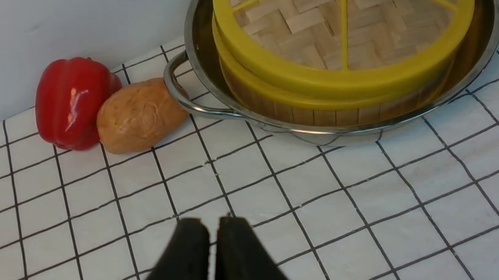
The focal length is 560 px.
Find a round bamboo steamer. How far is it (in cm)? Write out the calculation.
Pixel: (338, 44)
Edges: (214, 17), (471, 17)
Apparent size = 471 - 214 = 257 px
True size ≈ 20.5 cm
Distance = focal length × true size / apparent size = 560 × 20.5 / 257 = 44.7 cm
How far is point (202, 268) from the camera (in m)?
0.10
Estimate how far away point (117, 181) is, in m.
0.52
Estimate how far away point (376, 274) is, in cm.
41.9
